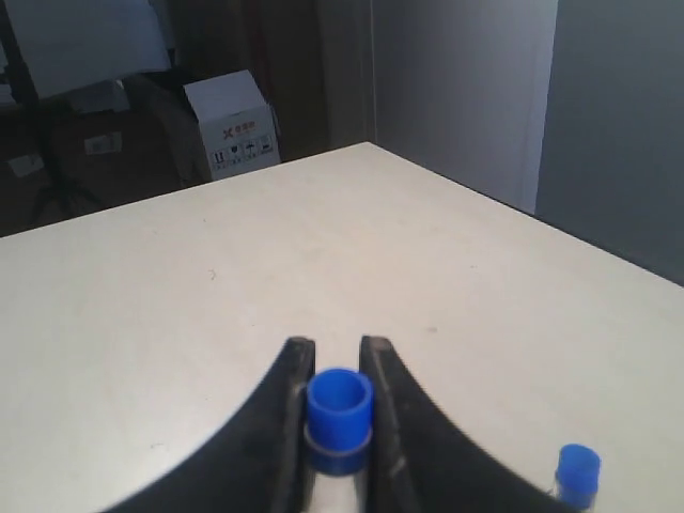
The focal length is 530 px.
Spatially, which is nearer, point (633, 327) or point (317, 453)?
point (317, 453)

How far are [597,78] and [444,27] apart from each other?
15.79 inches

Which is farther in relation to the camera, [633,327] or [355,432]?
[633,327]

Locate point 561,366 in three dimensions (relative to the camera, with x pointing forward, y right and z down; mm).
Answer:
(354, 147, 89)

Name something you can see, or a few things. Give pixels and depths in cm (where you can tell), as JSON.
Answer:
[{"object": "blue-capped tube", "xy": [340, 412]}, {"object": "white cardboard box", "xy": [230, 118], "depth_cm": 140.0}]

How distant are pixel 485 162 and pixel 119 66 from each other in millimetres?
1088

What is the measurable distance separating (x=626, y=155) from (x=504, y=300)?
0.497 meters

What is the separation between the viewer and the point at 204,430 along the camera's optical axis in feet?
1.075

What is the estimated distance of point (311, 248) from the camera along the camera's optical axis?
515 mm

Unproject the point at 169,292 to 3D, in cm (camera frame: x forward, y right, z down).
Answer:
(46.6, -15.1, 5.2)

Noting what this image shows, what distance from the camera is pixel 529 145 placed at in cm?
97.1

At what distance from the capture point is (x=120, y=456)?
0.315 metres

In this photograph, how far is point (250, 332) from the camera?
0.407 m

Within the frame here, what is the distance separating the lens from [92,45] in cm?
147.7

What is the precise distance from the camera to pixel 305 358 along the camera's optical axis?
4.05 inches

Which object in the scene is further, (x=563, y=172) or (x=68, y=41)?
(x=68, y=41)

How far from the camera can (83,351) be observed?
1.325 feet
